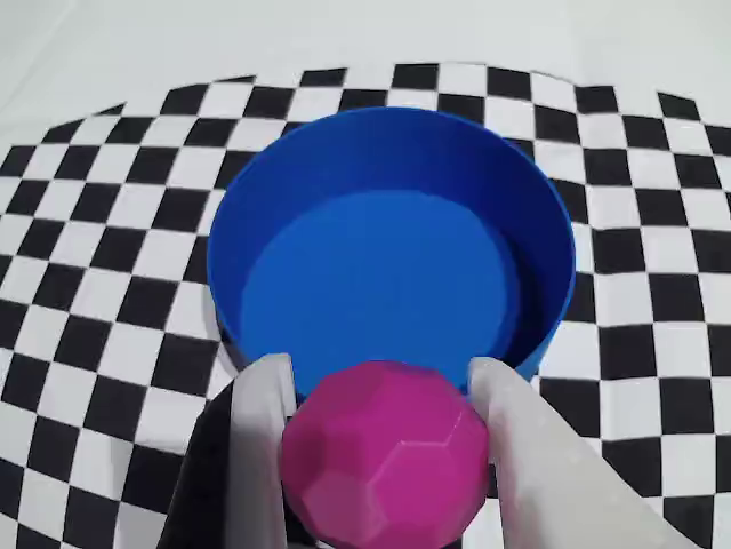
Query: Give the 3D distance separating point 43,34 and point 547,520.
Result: 37.2 centimetres
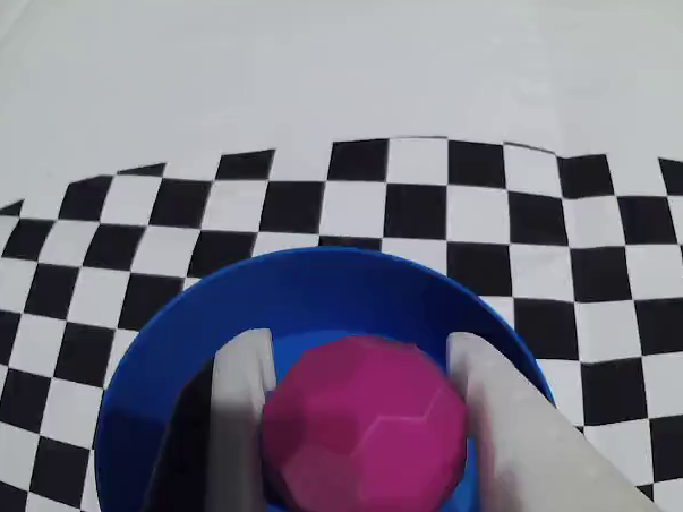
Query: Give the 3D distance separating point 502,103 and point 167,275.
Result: 13.6 centimetres
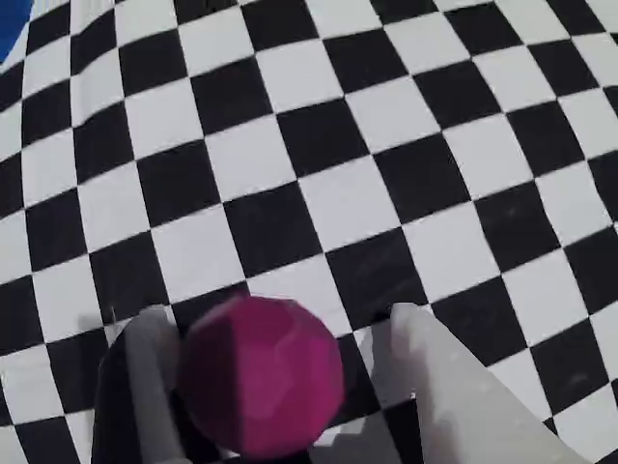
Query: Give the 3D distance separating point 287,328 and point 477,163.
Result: 7.1 centimetres
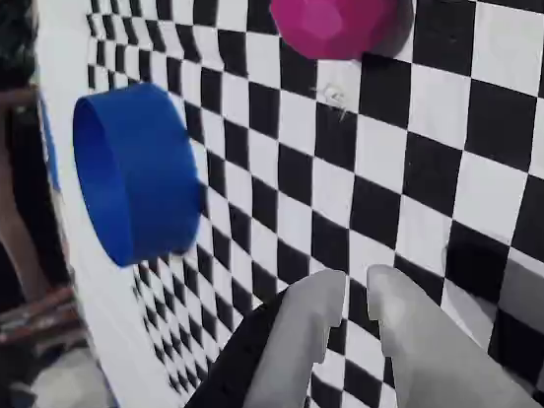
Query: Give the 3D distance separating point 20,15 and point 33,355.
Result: 89.4 centimetres
